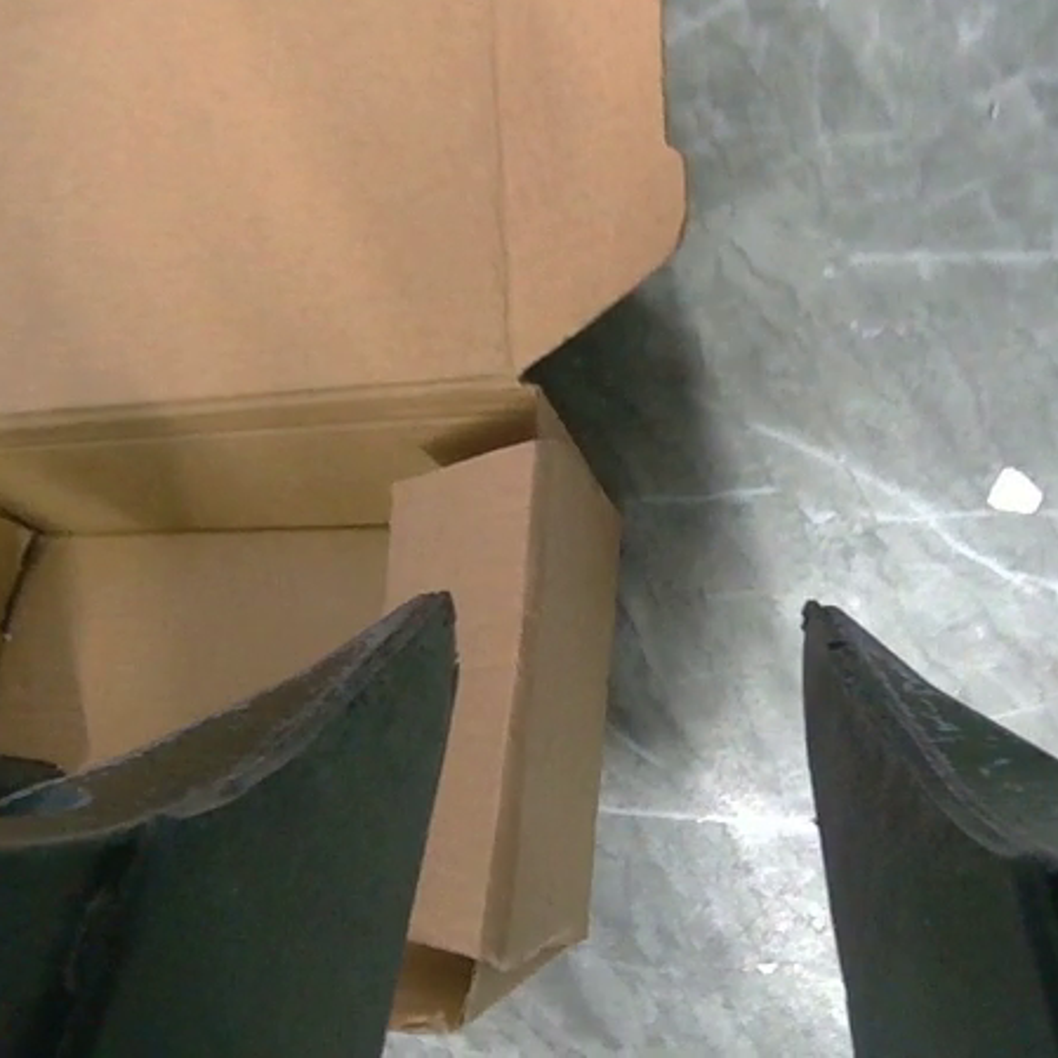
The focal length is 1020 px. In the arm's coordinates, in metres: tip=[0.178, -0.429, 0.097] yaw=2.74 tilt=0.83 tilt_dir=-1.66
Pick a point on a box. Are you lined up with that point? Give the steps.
Box: at (232, 180)
Going straight down, the gripper lands at: (759, 541)
Gap right in the image ≈ -0.104 m
Gap up in the image ≈ 0.076 m
Image right, in the arm's axes = (cos(yaw), sin(yaw)) = (cos(2.74), sin(2.74)) = (-0.920, 0.391)
Image up, in the arm's axes = (-sin(yaw), cos(yaw)) = (-0.391, -0.920)
Move = gap right × image right + gap up × image up = -0.104 × (-0.920, 0.391) + 0.076 × (-0.391, -0.920) = (0.066, -0.111) m
New position = tip + move = (0.178, -0.429) + (0.066, -0.111) = (0.244, -0.540) m
Length of the move = √(0.066² + (-0.111)²) = 0.129 m
Lined up (within 0.02 m)? 0.129 ≥ 0.02, so no
